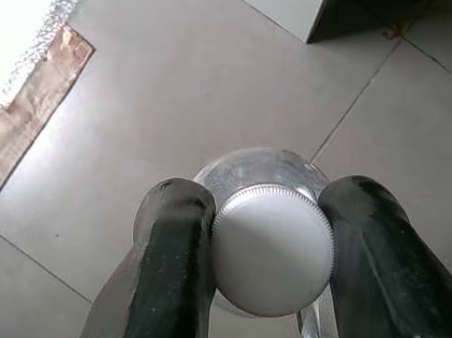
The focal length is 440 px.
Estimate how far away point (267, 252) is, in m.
0.089
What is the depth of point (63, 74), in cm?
64.2
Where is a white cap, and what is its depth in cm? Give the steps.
Location: (272, 240)
Edges: (273, 185), (273, 316)
Size in the image = 316 - 185 = 131 px
Actual size ≈ 2.7 cm
Depth = focal length × actual size / size in the image = 440 × 2.7 / 131 = 9.1 cm
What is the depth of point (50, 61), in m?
0.640
